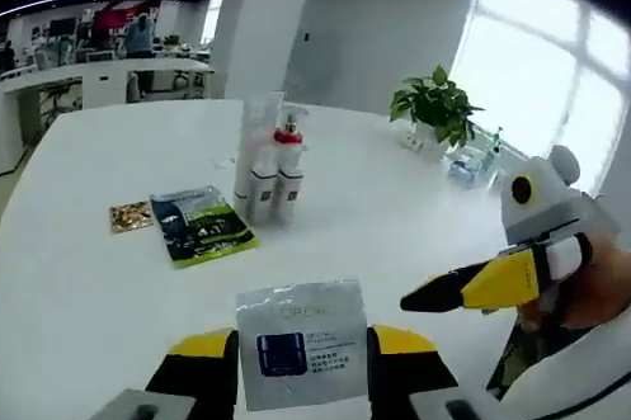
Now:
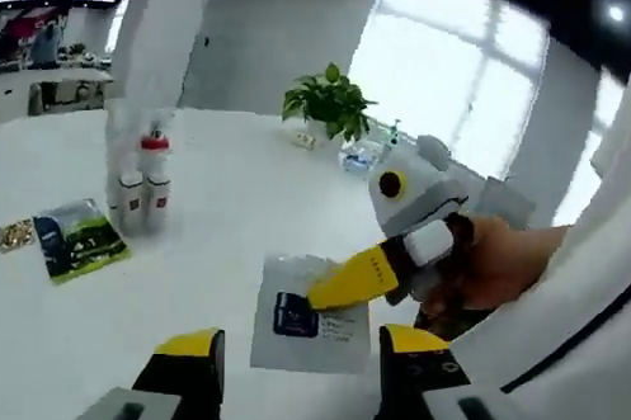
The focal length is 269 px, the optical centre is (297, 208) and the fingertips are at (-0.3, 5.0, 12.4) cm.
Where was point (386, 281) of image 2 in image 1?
[531, 291]
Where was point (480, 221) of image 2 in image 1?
[594, 239]
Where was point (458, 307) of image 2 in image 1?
[554, 324]
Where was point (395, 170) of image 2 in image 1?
[528, 178]
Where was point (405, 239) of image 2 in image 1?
[547, 251]
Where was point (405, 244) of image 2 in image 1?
[547, 256]
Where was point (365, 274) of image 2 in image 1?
[515, 282]
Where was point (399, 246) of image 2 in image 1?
[542, 258]
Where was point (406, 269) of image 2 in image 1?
[544, 282]
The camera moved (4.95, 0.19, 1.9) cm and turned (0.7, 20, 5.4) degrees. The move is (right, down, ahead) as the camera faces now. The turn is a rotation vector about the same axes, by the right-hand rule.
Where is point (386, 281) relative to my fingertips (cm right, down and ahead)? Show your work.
Same point in image 1: (531, 291)
Lens distortion: too large to triangulate
Estimated depth ≈ 13.1 cm
Right of the camera ≈ 4.6 cm
Down from the camera ≈ 3.7 cm
From the fingertips = (right, down, depth) - fingertips = (4.6, 3.7, 13.1) - (-0.3, 5.0, 12.4) = (4.9, -1.3, 0.7) cm
Between the fingers? maybe
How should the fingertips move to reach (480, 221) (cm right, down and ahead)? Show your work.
Same point in image 1: (594, 239)
Lens distortion: too large to triangulate
Estimated depth ≈ 16.7 cm
Right of the camera ≈ 13.6 cm
Down from the camera ≈ 0.9 cm
From the fingertips = (right, down, depth) - fingertips = (13.6, 0.9, 16.7) - (-0.3, 5.0, 12.4) = (13.9, -4.1, 4.3) cm
Between the fingers? no
